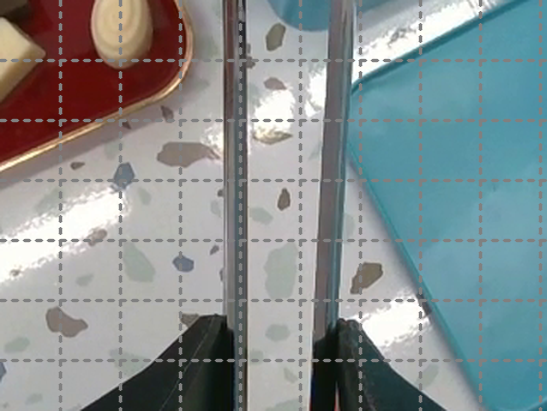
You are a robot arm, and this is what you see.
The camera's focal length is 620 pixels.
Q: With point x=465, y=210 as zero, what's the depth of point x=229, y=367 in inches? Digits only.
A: -6.3
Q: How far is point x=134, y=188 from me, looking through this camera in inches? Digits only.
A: 11.5
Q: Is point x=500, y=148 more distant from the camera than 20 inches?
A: No.
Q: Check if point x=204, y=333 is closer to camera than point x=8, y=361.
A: Yes.
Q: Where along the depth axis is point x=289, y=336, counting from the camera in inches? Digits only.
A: 11.4
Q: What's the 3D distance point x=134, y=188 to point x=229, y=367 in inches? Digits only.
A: 6.9
